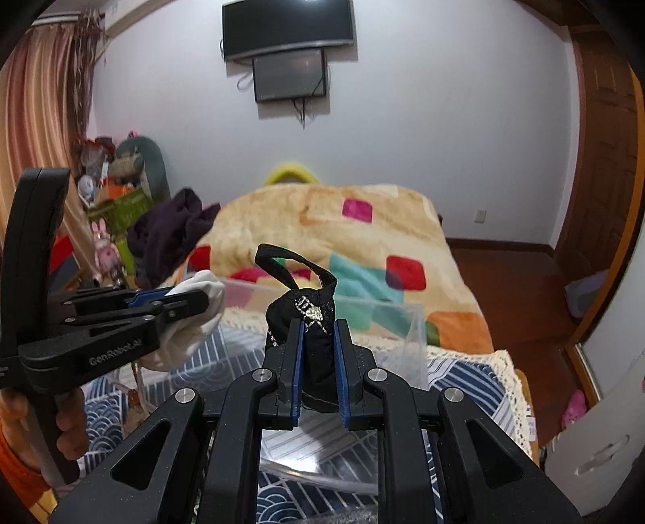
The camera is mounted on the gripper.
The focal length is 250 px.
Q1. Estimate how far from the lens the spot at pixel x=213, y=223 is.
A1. 70.7 cm

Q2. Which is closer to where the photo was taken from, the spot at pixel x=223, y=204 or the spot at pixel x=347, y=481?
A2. the spot at pixel x=347, y=481

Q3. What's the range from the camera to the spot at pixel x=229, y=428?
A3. 5.4 cm

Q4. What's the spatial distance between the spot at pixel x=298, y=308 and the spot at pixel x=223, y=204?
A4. 161.6 cm

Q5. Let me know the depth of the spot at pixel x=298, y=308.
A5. 13.1 cm

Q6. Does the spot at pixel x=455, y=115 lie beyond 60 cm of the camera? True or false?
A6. true

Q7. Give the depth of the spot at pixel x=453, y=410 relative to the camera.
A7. 5.7 cm

